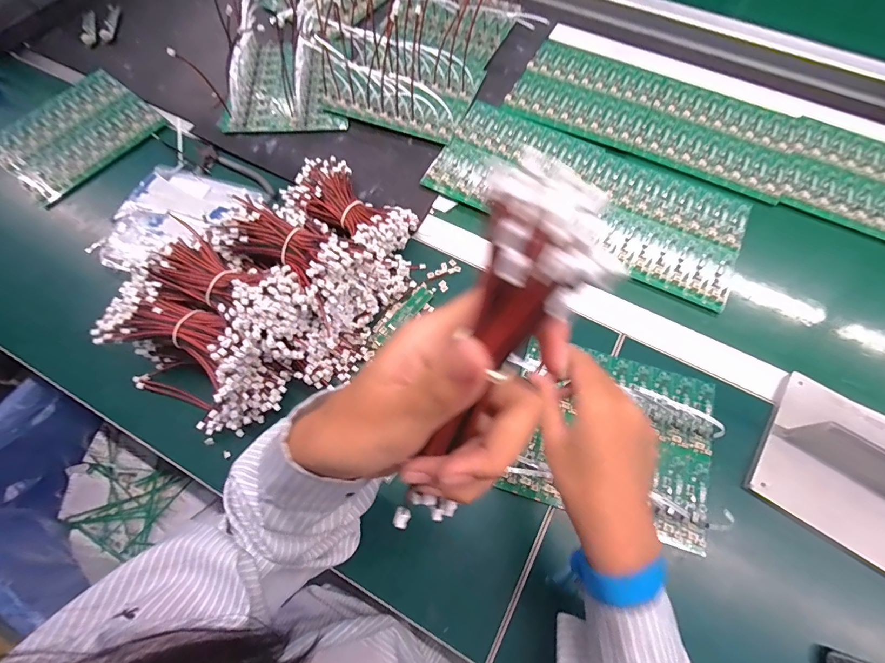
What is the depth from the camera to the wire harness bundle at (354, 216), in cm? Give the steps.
Edges: (288, 186), (413, 233)
True size across the line of sight ≈ 16.0 cm
Size in the image = √((413 − 288)² + (233 − 186)²) = 134 px
Focal length ≈ 400 px
Distance from the camera = focal length × true size / size in the image = 400 × 16.0 / 134 = 47.8 cm
